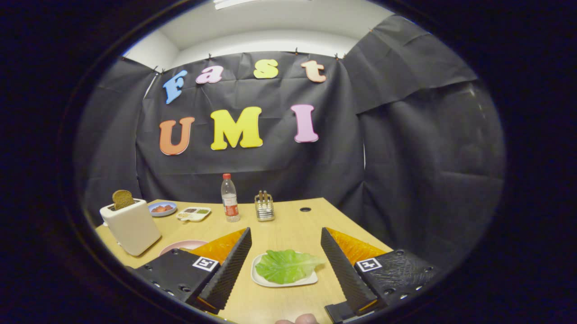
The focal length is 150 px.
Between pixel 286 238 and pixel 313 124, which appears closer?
pixel 286 238

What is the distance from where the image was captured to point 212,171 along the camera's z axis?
0.866 metres

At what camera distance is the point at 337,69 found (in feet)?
3.169

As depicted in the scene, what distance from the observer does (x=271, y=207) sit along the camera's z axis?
572mm

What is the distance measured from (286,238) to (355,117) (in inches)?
40.24

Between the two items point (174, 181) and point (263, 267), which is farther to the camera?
point (174, 181)

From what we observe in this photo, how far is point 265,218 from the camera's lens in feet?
1.776

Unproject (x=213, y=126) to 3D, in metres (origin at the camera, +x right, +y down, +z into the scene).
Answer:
(-0.545, -0.302, 0.865)

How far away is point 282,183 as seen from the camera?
96.7 cm

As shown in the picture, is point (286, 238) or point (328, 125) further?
point (328, 125)

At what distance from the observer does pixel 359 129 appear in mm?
977

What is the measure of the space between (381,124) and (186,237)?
119.3 centimetres

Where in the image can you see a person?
(304,319)

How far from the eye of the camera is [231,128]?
2.928 ft

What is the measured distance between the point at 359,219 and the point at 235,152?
110.2 cm

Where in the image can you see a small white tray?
(266, 283)

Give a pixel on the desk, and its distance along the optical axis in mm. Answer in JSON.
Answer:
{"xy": [289, 225], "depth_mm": 491}

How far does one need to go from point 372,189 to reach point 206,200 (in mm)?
1160

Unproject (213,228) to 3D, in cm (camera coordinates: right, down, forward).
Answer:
(-30.5, 28.5, 44.2)

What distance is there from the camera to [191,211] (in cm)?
56.0
